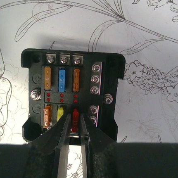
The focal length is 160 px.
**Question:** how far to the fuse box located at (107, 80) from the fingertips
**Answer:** approximately 4.8 cm

